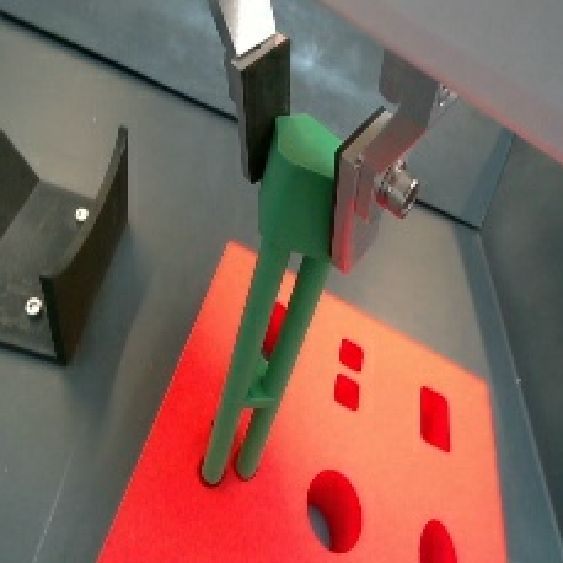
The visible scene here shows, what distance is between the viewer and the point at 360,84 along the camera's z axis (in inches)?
18.95

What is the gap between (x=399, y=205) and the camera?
106 mm

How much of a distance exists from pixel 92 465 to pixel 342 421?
16.4cm

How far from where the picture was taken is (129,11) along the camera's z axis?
44.6 centimetres

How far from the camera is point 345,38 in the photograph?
0.476 meters

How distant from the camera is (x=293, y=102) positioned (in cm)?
47.3

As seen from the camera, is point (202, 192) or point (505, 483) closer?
point (505, 483)

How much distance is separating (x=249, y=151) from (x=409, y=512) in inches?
7.81

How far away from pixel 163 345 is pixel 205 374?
0.238 ft

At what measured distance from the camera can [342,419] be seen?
258 millimetres

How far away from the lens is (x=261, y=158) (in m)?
0.146

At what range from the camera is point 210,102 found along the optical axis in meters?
0.461

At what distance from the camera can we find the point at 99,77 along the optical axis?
17.16 inches

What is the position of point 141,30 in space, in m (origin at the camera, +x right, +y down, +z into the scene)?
(-0.165, -0.222, 0.448)

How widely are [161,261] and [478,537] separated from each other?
0.286m

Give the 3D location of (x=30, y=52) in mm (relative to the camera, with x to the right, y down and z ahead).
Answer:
(-277, -190, 422)

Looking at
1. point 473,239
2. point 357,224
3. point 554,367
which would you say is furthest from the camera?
point 473,239

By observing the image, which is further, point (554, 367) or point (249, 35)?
point (554, 367)

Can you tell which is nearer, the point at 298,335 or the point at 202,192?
the point at 298,335

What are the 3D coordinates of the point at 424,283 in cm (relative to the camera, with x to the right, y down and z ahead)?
(16.1, 0.2, 42.9)

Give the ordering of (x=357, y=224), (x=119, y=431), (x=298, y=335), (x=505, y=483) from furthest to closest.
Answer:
1. (x=505, y=483)
2. (x=119, y=431)
3. (x=298, y=335)
4. (x=357, y=224)

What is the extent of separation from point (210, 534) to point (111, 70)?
412mm

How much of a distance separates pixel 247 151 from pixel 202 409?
0.449 ft
